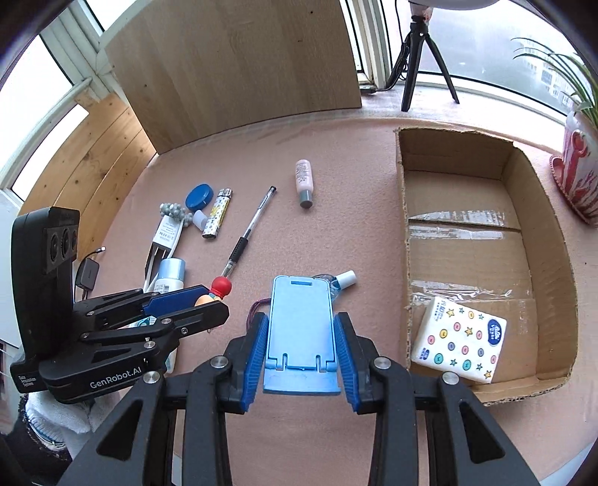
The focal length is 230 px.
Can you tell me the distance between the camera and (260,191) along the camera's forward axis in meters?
0.310

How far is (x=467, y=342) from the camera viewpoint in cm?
13.2

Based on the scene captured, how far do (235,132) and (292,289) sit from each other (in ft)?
1.412

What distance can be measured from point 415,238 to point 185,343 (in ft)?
0.929

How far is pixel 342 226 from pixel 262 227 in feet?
0.319

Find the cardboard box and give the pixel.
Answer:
(538,187)

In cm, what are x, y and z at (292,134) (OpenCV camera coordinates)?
(-1.3, -21.4, 35.5)

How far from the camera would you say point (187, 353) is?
233 millimetres

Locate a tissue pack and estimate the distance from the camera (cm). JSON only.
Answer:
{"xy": [461, 342], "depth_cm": 13.4}

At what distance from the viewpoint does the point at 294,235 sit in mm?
261

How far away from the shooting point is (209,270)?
274 mm

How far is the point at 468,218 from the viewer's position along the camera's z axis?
20.4 centimetres

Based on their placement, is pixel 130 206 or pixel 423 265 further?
pixel 130 206

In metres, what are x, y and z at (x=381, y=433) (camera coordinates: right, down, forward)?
(0.023, 0.049, 0.048)

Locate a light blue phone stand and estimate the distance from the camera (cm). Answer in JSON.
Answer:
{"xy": [301, 322], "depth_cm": 11.5}

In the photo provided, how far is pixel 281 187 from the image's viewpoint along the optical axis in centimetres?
30.3

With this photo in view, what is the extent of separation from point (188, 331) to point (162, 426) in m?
0.086

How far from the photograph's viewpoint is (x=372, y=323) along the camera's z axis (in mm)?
196

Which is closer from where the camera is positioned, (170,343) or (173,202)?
(170,343)

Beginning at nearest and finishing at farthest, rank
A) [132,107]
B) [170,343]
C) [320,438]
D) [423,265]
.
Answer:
[170,343]
[320,438]
[423,265]
[132,107]
